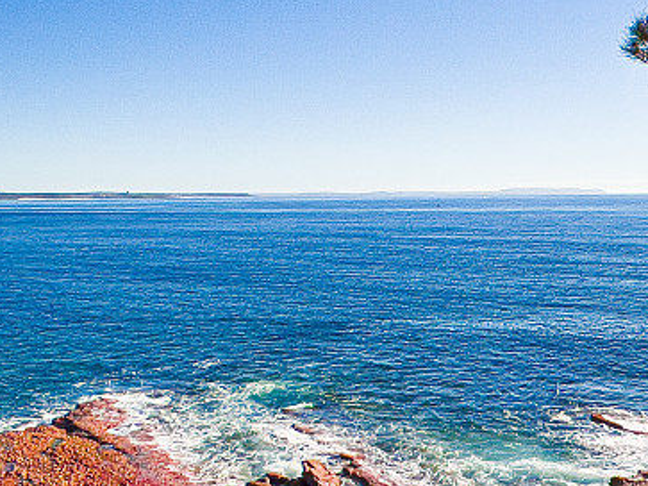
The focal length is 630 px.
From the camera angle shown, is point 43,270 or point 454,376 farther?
point 43,270

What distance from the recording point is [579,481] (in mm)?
22776

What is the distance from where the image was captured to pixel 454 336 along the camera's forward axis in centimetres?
4289

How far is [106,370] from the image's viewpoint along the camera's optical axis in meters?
39.3

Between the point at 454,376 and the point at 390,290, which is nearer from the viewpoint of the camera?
the point at 454,376

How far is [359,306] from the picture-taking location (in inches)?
2129

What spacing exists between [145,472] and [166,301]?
34.7 meters

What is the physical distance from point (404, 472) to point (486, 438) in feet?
14.9

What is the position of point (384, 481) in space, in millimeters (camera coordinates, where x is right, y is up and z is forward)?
(2475, -8796, 23845)

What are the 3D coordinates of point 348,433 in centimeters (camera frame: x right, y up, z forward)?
(139, -835, 2855)

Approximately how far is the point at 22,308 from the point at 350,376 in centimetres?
3375

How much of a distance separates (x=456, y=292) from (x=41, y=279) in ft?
147

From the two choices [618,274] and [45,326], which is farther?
[618,274]

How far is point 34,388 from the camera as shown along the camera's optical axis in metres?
36.9

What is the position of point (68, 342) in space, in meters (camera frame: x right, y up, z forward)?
(-16.31, -6.49, 46.28)

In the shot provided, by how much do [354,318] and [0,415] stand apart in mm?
24166

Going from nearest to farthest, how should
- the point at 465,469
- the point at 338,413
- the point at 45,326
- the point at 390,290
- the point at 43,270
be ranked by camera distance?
the point at 465,469
the point at 338,413
the point at 45,326
the point at 390,290
the point at 43,270

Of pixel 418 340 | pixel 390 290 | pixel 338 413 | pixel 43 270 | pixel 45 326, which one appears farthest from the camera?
pixel 43 270

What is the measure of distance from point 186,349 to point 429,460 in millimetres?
22252

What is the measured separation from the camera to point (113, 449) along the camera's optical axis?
90.9 feet

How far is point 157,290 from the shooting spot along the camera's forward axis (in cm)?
6541

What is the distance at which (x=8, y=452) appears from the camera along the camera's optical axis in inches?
1063

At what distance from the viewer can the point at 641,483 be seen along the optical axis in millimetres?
21589
